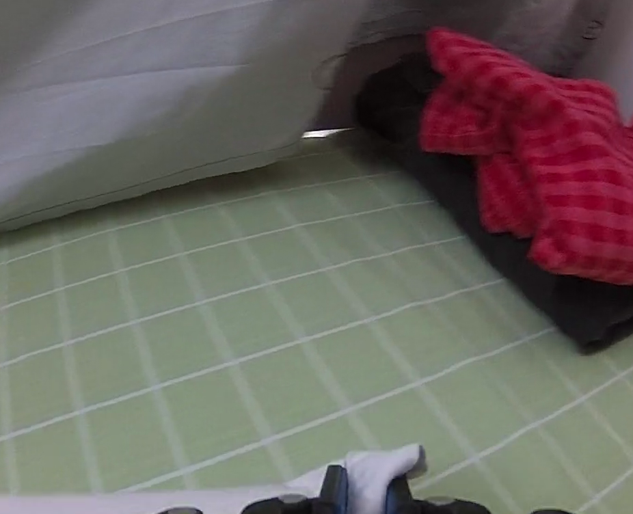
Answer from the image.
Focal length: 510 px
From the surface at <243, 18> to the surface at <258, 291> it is 16.3cm.
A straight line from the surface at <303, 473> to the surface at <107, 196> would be 23.4cm long.
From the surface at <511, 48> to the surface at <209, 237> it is 29.5cm.
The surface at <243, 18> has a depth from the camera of 27.9cm.
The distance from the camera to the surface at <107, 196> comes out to 32.5cm.
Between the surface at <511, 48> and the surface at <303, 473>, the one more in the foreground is the surface at <303, 473>.
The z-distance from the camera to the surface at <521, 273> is 27.8cm.
